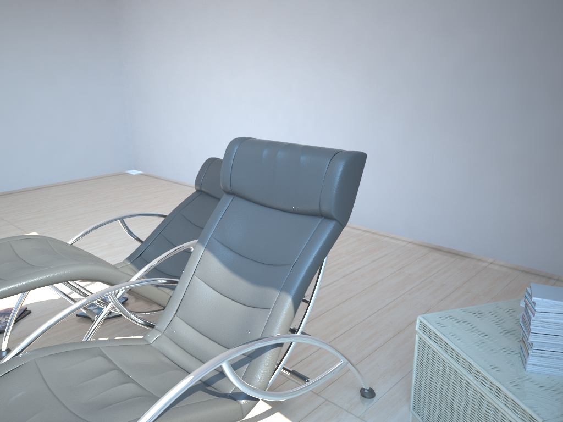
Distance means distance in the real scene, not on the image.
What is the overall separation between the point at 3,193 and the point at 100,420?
5873 millimetres

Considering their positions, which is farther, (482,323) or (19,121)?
(19,121)

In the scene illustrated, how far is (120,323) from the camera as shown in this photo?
124 inches

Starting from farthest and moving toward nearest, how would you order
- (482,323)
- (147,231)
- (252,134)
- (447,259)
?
1. (252,134)
2. (147,231)
3. (447,259)
4. (482,323)

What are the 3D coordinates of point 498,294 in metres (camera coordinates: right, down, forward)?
(1.57, 0.60, 3.52)

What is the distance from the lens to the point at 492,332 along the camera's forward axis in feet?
6.75

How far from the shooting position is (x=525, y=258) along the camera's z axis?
12.7ft

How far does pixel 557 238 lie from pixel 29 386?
141 inches

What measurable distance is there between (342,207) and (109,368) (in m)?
1.11

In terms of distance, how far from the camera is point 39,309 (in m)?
3.36

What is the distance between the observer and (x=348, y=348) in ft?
9.38

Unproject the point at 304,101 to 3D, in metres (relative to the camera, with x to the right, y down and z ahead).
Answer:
(0.24, -1.14, 5.08)

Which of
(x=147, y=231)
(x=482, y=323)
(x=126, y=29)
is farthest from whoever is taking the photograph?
(x=126, y=29)

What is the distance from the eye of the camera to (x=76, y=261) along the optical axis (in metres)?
2.37

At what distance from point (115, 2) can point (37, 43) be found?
4.34 feet

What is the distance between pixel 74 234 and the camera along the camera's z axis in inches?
191

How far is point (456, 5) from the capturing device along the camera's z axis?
383 cm

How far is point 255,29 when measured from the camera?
5328 mm

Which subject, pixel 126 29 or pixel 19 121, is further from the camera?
pixel 126 29

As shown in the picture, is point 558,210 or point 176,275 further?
point 558,210

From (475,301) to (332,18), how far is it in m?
2.88

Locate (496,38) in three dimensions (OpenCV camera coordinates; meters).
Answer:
(1.62, -1.30, 3.68)

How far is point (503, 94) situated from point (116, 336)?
327 cm
